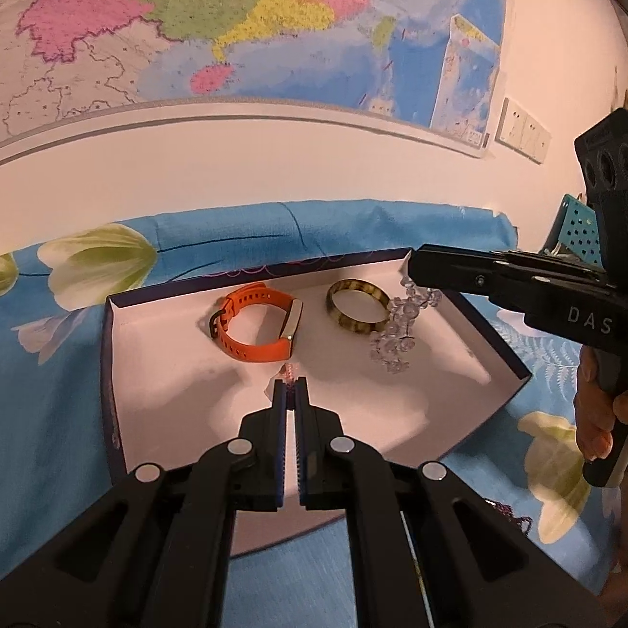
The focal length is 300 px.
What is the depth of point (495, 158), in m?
0.375
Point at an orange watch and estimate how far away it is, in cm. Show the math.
Position in the image: (256, 293)
Opposite edges: (215, 312), (295, 332)
Size in the image = sqrt((295 - 215)^2 + (332 - 312)^2) = 82 px
Actual size: about 5.9 cm
Distance from the camera = focal length * actual size / size in the image = 300 * 5.9 / 82 = 21.6 cm
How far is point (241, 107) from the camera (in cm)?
22.3
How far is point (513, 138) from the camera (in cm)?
34.9
